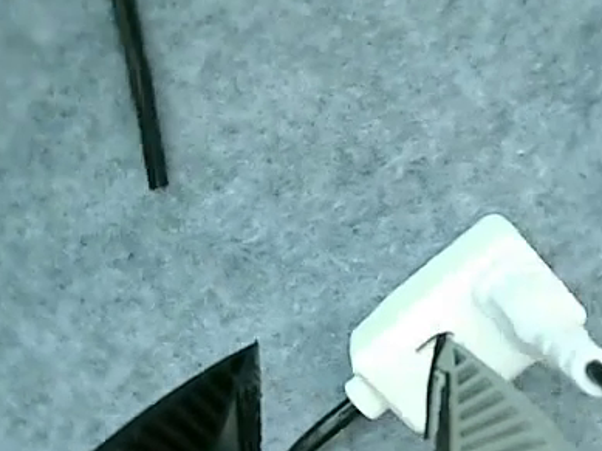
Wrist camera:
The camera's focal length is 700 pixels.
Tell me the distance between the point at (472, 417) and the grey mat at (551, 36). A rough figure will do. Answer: 3 inches
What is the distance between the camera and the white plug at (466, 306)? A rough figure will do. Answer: 6 inches
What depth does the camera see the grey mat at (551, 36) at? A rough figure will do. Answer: 6 inches
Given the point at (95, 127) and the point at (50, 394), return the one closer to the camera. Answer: The point at (95, 127)
